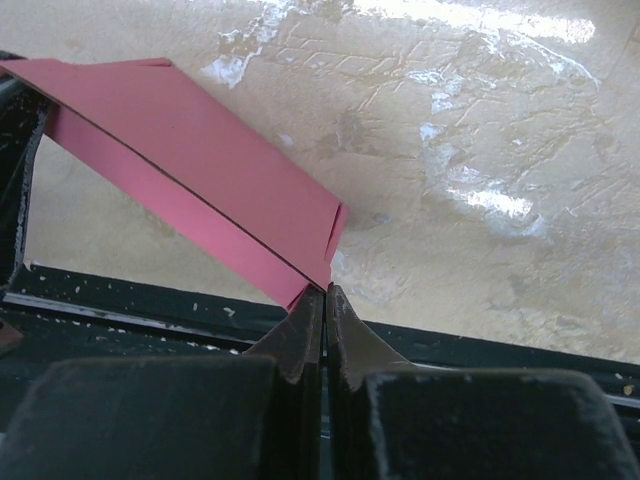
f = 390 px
Need to know the nearer one: the pink panel at (x=190, y=150) or the point at (x=465, y=290). Answer: pink panel at (x=190, y=150)
The point at (x=245, y=226) is how far from the camera? In centimetres, please. Round it. Just the number. Answer: 14
how far away is the point at (x=43, y=318) from the camera in this shot
In centimetres, please. Round it. Just the number. Answer: 29
I want to know how far the point at (x=101, y=415) is from the camera. In centimetres, please. Round it. Just the number. Answer: 3
Is the point at (x=135, y=206) located more distant from the camera compared to the point at (x=512, y=119)? (Y/N) Answer: Y.
depth from camera for the point at (x=133, y=77)
In centimetres, please. Round it. Just the number. Answer: 16
I need the actual distance from the point at (x=135, y=206) to the pink panel at (x=190, y=150), not the on-screen one. In centimetres, please. Round it. Just the number. Answer: 12
